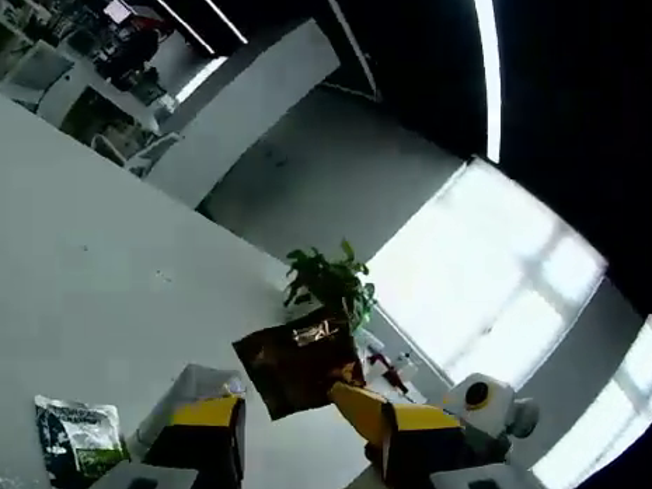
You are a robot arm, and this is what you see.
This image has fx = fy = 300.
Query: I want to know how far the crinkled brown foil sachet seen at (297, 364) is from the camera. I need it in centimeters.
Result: 15.2 cm
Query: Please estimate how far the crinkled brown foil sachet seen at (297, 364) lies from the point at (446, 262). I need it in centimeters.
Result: 259.9 cm
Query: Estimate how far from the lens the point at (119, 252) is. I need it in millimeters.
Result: 550 mm
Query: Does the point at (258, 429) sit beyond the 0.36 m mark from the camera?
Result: Yep
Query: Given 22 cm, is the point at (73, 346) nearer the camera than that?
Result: Nope
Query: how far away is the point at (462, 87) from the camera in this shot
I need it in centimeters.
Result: 234.3 cm
